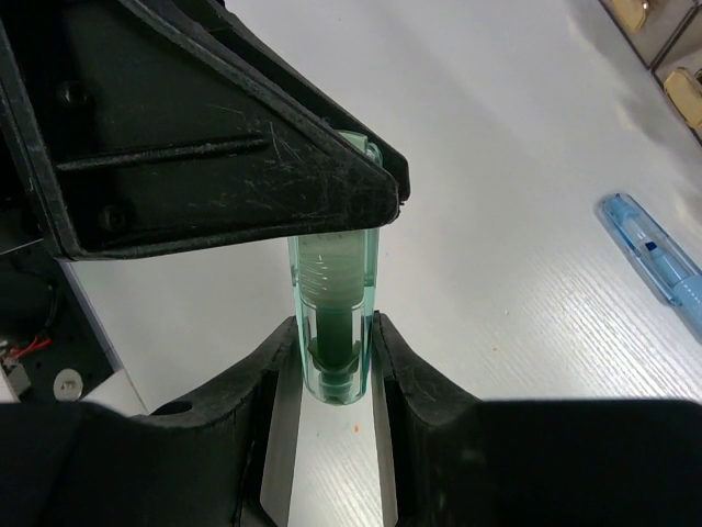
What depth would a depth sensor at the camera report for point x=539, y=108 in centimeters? 32.4 cm.
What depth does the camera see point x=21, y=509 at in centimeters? 2.9 cm.
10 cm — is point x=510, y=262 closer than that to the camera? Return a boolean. False
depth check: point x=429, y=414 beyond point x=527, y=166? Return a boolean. False
